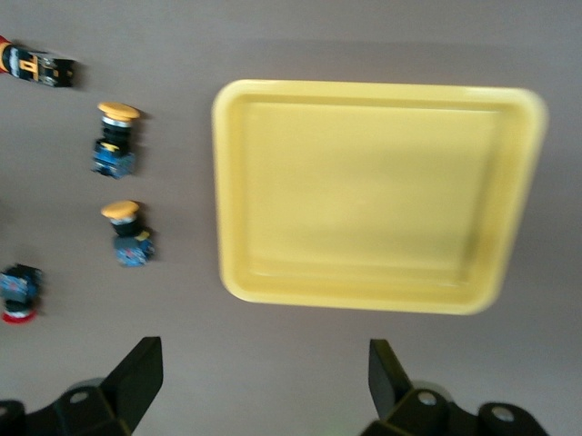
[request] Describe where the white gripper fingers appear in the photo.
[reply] The gripper fingers are black, not white, and they appear along the bottom edge of the photo.
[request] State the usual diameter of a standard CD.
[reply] About 12 centimetres.
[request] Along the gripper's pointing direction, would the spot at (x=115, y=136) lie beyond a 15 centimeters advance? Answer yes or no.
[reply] Yes
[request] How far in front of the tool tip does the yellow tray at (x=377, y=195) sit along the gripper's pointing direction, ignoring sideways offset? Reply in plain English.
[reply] The approach depth from the fingertips to the yellow tray at (x=377, y=195) is about 26 centimeters.
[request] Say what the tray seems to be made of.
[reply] The tray seems to be made of plastic.
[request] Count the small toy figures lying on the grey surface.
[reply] Four toy figures.
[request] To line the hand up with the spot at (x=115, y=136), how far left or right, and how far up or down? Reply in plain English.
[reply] The sideways and vertical offset from the gripper's axis to the spot at (x=115, y=136) is 18 centimeters to the left and 12 centimeters up.
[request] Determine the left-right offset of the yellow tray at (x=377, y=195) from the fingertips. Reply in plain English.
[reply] To be in line with the yellow tray at (x=377, y=195), the fingertips should slide 11 centimeters to the right.
